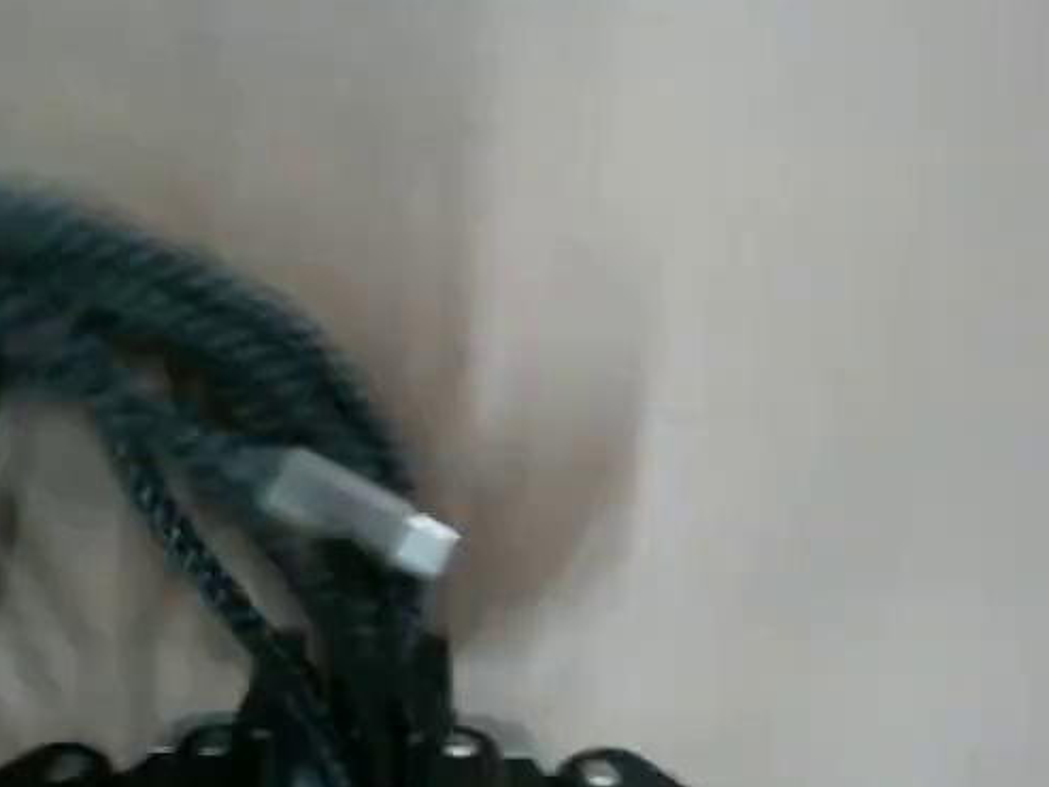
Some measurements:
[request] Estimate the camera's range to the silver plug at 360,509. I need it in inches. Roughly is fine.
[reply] 5 in
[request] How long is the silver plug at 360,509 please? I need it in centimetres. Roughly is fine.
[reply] 3 cm
